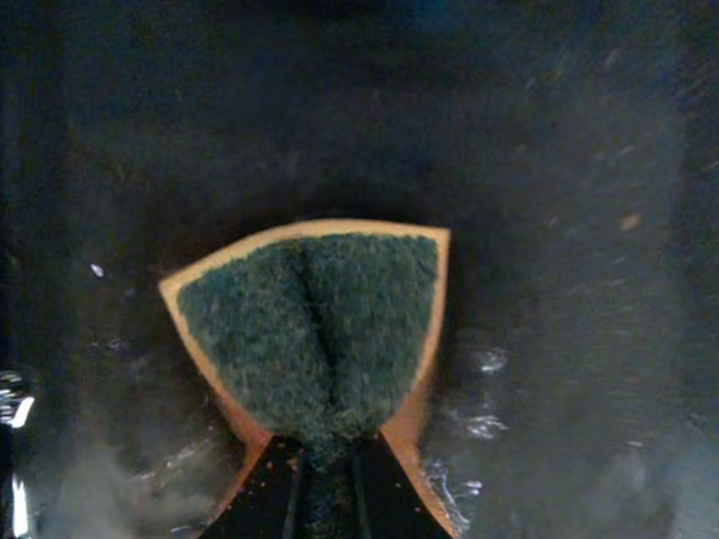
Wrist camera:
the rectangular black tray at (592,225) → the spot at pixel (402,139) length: 2 inches
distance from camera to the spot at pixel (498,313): 4 inches
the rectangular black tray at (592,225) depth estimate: 5 inches
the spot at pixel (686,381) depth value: 5 inches
